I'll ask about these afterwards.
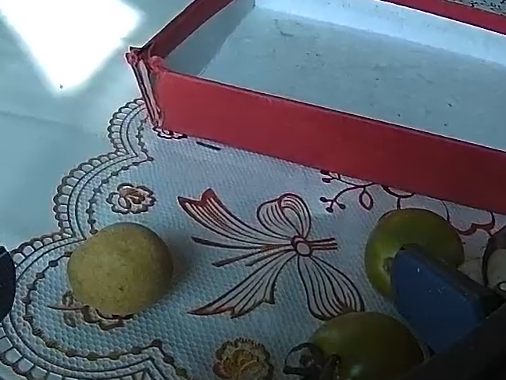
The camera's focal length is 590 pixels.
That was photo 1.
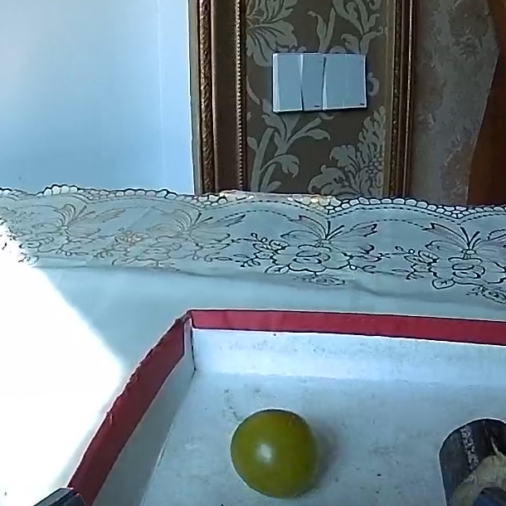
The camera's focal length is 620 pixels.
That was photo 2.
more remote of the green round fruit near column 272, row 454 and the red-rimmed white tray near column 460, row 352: the red-rimmed white tray
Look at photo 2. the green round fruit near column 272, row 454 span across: 0.03 m
